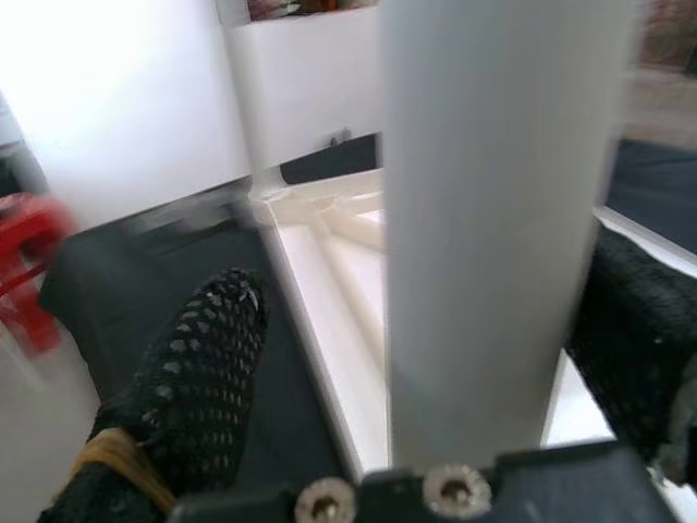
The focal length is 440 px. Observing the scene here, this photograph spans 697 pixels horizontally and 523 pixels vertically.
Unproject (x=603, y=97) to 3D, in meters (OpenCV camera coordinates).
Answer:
(0.036, -0.022, 0.063)

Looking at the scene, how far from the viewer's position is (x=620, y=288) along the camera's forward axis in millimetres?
68

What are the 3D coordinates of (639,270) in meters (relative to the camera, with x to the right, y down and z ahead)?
(0.046, 0.003, 0.069)

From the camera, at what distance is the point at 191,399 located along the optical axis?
2.53 inches

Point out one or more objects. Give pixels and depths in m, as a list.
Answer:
- leg (494, 219): 0.064 m

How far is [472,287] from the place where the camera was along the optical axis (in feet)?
0.223

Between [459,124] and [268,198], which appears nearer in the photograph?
[459,124]

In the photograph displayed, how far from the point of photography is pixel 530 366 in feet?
0.246

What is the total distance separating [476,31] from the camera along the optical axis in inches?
2.30

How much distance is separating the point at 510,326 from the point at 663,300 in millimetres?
21

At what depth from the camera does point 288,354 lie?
314 millimetres

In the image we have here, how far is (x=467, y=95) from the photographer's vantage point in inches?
2.43

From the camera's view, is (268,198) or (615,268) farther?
(268,198)

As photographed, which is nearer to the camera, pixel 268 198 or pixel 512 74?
pixel 512 74

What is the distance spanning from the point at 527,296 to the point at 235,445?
0.170 feet

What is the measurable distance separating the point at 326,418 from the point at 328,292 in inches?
5.30

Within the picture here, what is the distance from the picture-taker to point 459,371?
2.96 inches
